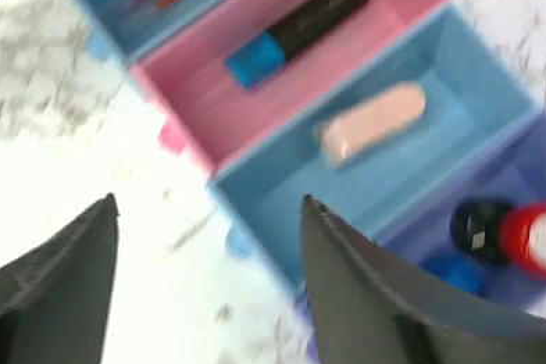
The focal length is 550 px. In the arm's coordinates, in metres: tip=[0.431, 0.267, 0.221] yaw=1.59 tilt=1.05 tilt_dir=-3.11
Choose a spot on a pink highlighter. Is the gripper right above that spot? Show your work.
Pink highlighter: at (386, 114)
Going straight down, the gripper lands at: (222, 229)
Offset right in the image ≈ 0.097 m
Offset up in the image ≈ 0.063 m
Image right, in the arm's axes = (cos(yaw), sin(yaw)) = (cos(1.59), sin(1.59)) = (-0.019, 1.000)
Image up, in the arm's axes = (-sin(yaw), cos(yaw)) = (-1.000, -0.019)
Move = offset right × image right + offset up × image up = 0.097 × (-0.019, 1.000) + 0.063 × (-1.000, -0.019) = (-0.065, 0.096) m
New position = tip + move = (0.431, 0.267) + (-0.065, 0.096) = (0.366, 0.363) m
Length of the move = √((-0.065)² + 0.096²) = 0.116 m
Lined up (within 0.02 m)? 0.116 ≥ 0.02, so no
